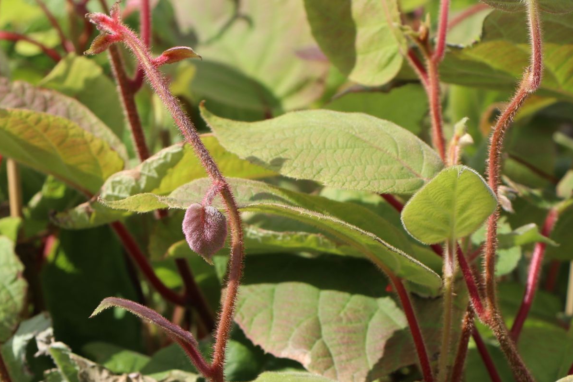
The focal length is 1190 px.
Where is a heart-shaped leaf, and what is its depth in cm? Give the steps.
Location: (332, 150)
Opposite edges: (212, 130), (442, 165)
Apparent size = sqrt((442 - 212)**2 + (165 - 130)**2) = 233 px
Real size ~ 11.6 cm
Depth = focal length * real size / apparent size = 1190 * 11.6 / 233 = 59.2 cm
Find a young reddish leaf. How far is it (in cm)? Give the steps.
Location: (163, 324)
Opposite edges: (107, 297), (208, 365)
Apparent size = sqrt((208 - 107)**2 + (365 - 297)**2) = 122 px
Real size ~ 5.1 cm
Depth = focal length * real size / apparent size = 1190 * 5.1 / 122 = 49.7 cm
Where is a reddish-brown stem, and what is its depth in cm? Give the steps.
Location: (533, 276)
Opposite edges: (513, 341), (554, 207)
Apparent size = sqrt((554 - 513)**2 + (341 - 207)**2) = 140 px
Real size ~ 8.0 cm
Depth = focal length * real size / apparent size = 1190 * 8.0 / 140 = 68.0 cm
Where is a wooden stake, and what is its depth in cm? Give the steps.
Location: (14, 188)
Opposite edges: (11, 159), (16, 216)
Apparent size = sqrt((16 - 11)**2 + (216 - 159)**2) = 57 px
Real size ~ 3.6 cm
Depth = focal length * real size / apparent size = 1190 * 3.6 / 57 = 75.2 cm
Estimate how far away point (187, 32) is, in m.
1.00
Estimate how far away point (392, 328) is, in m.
0.65
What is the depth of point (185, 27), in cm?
100.2
